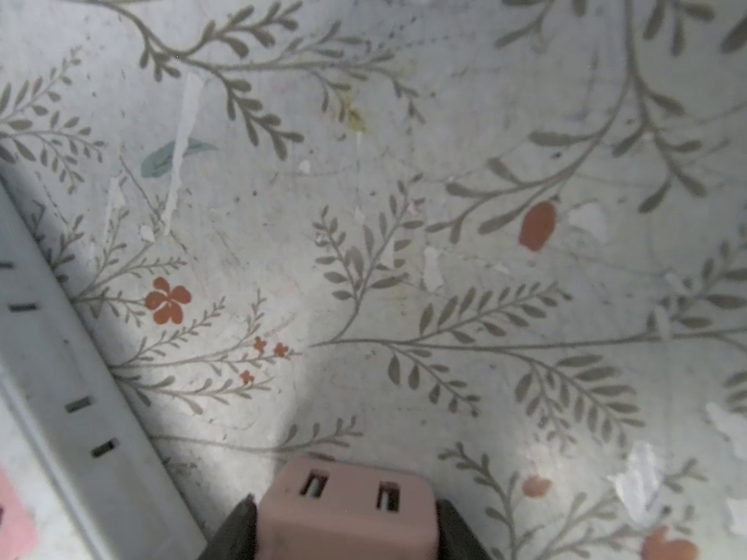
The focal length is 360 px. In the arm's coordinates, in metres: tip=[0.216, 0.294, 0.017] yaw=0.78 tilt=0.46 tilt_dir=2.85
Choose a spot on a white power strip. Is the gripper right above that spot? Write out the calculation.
White power strip: pixel (15, 311)
Where the gripper would land: (341, 519)
Offset right in the picture ~ -0.085 m
Offset up in the picture ~ 0.050 m
Picture right, in the arm's axes = (cos(yaw), sin(yaw)) = (cos(0.78), sin(0.78)) = (0.711, 0.703)
Picture up, in the arm's axes = (-sin(yaw), cos(yaw)) = (-0.703, 0.711)
Move = offset right * picture right + offset up * picture up = -0.085 * (0.711, 0.703) + 0.050 * (-0.703, 0.711) = (-0.096, -0.024) m
Goal = tip + move = (0.216, 0.294) + (-0.096, -0.024) = (0.120, 0.270) m
Distance to move = sqrt((-0.096)**2 + (-0.024)**2) = 0.099 m
Lined up (within 0.02 m)? 0.099 >= 0.02, so no
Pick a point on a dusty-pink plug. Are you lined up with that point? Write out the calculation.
Dusty-pink plug: pixel (346, 546)
Where the gripper would land: (341, 519)
Offset right in the picture ~ 0.006 m
Offset up in the picture ~ 0.006 m, ignoring height (the point only appears below the landing spot because of the viewpoint)
Picture right, in the arm's axes = (cos(yaw), sin(yaw)) = (cos(0.78), sin(0.78)) = (0.711, 0.703)
Picture up, in the arm's axes = (-sin(yaw), cos(yaw)) = (-0.703, 0.711)
Move = offset right * picture right + offset up * picture up = 0.006 * (0.711, 0.703) + 0.006 * (-0.703, 0.711) = (0.000, 0.008) m
Goal = tip + move = (0.216, 0.294) + (0.000, 0.008) = (0.216, 0.302) m
Distance to move = sqrt(0.000**2 + 0.008**2) = 0.008 m
Lined up (within 0.02 m)? 0.008 < 0.02, so yes
